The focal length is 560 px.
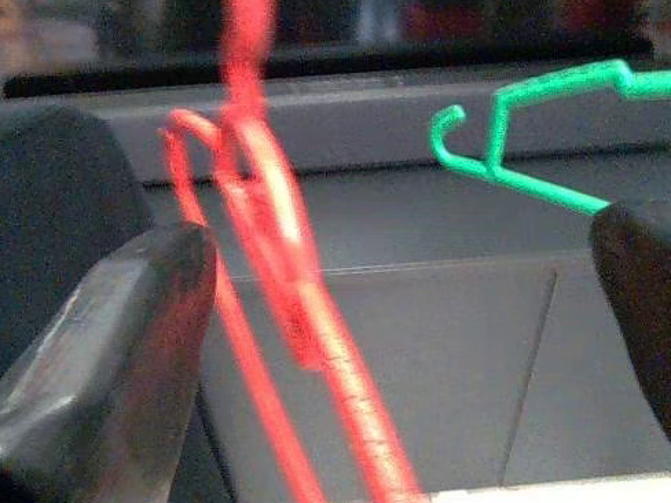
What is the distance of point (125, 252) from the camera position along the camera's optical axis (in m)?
0.077

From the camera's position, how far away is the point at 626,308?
91mm

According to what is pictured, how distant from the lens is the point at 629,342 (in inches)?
3.60

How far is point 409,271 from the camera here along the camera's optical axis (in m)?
0.439

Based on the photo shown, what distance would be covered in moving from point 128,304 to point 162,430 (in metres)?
0.019

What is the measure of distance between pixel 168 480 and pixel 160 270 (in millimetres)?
30

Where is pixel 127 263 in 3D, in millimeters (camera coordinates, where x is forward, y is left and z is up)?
(72, 27, -2)

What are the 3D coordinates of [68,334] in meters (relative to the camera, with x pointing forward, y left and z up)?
(0.060, 0.029, -0.009)

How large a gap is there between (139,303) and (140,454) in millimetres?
18

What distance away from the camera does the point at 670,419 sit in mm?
80

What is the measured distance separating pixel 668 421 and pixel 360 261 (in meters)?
0.363

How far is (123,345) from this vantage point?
2.38 inches

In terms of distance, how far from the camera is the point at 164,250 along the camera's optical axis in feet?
0.251

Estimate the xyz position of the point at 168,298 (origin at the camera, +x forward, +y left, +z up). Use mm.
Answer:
(72, 22, -6)

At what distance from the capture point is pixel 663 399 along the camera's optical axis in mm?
81

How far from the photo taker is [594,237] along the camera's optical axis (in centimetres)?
10.1

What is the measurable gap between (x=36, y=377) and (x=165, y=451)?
0.081 feet
